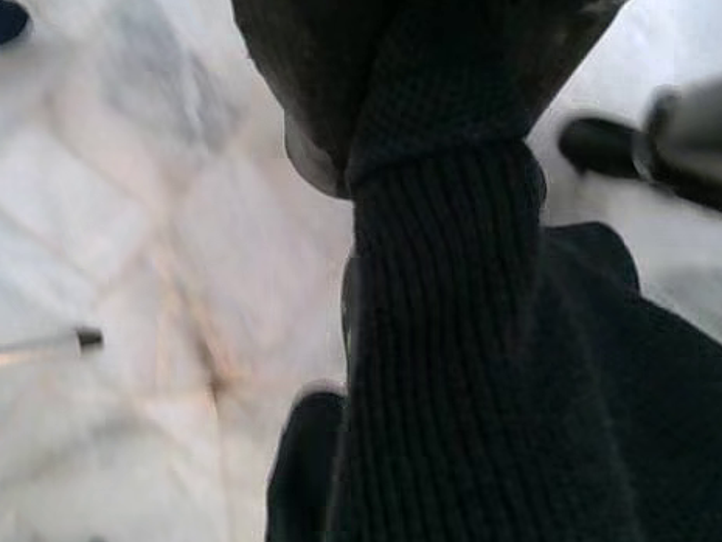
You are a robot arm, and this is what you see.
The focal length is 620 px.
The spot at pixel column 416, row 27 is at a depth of 5.9 centimetres.
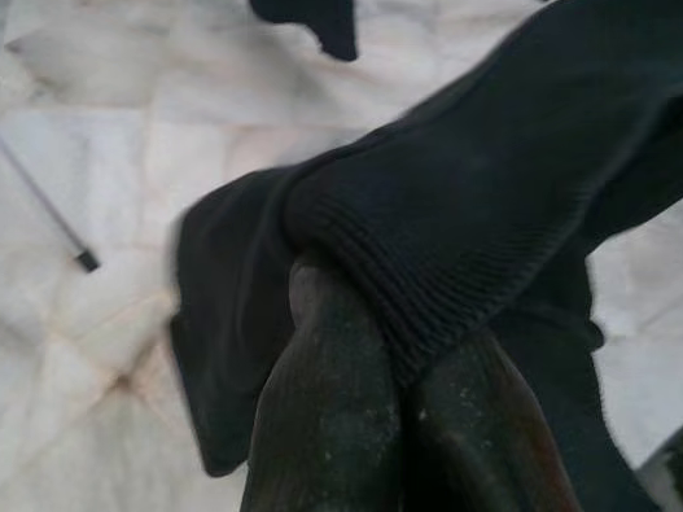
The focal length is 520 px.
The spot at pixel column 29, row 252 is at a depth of 80.7 centimetres.
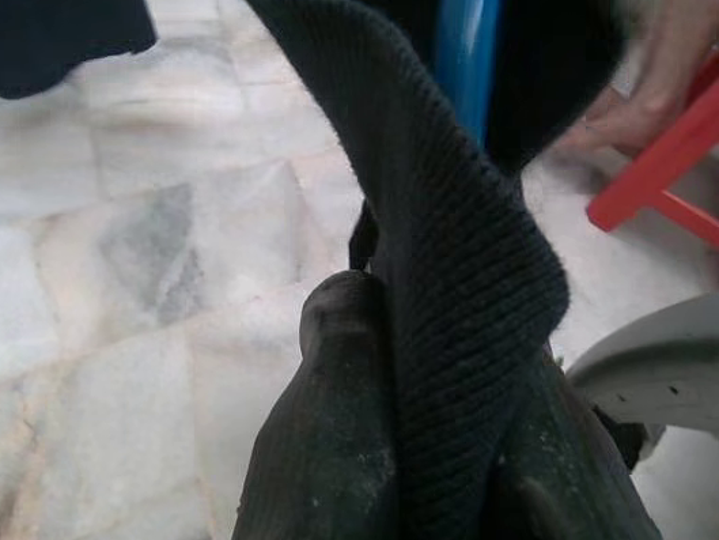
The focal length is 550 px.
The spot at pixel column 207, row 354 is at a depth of 79.2 centimetres.
